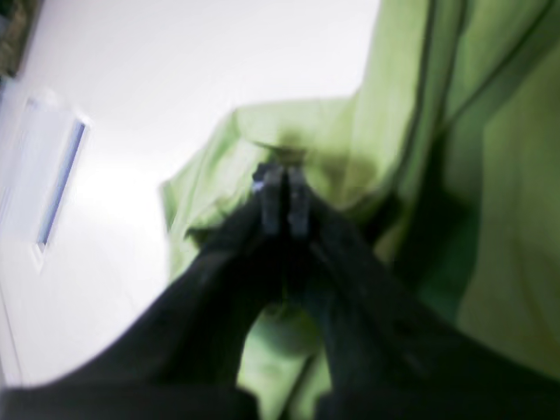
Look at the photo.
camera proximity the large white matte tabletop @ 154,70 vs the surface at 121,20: large white matte tabletop @ 154,70
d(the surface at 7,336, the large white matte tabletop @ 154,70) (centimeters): 54.7
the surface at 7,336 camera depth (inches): 21.9
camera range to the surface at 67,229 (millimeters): 440
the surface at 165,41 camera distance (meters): 0.336
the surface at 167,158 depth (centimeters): 28.9
